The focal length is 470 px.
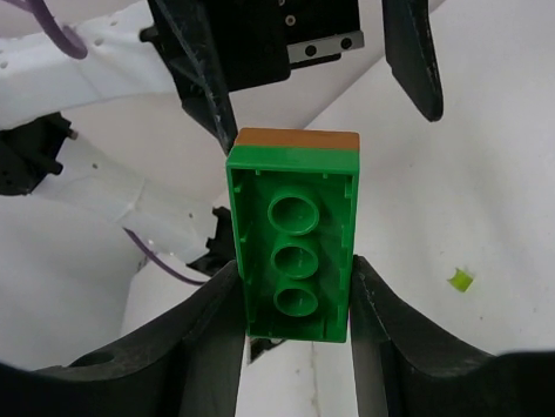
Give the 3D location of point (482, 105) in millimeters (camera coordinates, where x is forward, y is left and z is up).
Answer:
(506, -232, 117)

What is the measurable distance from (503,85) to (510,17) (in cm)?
10.1

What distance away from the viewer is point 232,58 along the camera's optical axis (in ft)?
0.787

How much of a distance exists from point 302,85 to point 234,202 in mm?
677

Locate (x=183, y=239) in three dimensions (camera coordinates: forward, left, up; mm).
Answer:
(549, 108, -35)

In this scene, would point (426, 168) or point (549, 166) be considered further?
point (426, 168)

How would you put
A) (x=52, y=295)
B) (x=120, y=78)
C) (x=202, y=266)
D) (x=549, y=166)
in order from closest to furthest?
(x=120, y=78) → (x=549, y=166) → (x=202, y=266) → (x=52, y=295)

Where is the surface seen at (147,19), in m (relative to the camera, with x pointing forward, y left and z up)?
(0.342, 0.094, 0.137)

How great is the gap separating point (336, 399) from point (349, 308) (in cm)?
40.6

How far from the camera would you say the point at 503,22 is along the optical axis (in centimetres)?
53.3

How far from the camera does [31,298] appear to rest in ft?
3.512

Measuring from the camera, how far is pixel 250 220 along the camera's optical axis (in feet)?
0.418

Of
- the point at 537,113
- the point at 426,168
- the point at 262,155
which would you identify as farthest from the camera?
the point at 426,168

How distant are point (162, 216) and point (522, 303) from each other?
0.378 metres

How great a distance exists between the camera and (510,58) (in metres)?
0.501

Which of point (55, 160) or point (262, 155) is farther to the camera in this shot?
point (55, 160)

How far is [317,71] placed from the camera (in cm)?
74.1

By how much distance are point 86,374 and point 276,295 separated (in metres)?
0.078

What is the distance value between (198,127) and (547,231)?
1.976 ft

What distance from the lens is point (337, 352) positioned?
1.734 ft

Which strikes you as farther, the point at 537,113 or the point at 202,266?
the point at 202,266

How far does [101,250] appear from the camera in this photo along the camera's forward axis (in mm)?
1138

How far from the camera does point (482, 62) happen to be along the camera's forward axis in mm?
534
